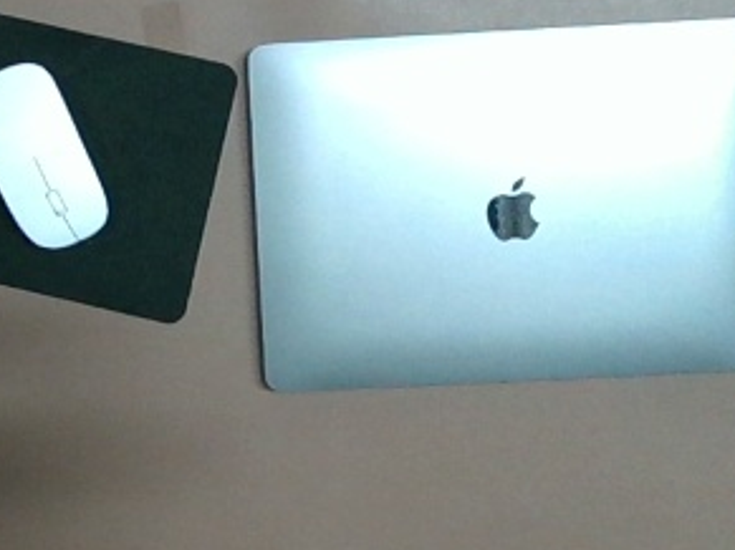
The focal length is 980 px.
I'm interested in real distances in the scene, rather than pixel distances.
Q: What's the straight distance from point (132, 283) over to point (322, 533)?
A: ~19.8 centimetres.
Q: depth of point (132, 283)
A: ~59.2 centimetres.
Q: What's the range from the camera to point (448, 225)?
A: ~60.1 centimetres.
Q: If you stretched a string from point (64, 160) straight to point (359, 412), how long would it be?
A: ~23.8 centimetres.
